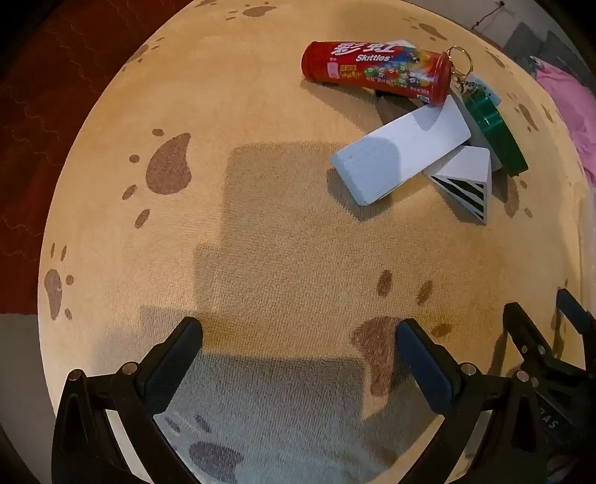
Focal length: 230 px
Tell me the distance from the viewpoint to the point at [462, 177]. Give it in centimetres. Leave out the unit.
9.7

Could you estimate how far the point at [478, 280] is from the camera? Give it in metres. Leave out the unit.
0.112

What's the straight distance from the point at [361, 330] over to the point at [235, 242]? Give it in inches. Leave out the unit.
3.1

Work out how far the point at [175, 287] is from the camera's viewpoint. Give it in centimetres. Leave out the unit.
11.3

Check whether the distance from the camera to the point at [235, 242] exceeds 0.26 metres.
no

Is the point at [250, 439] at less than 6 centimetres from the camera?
no

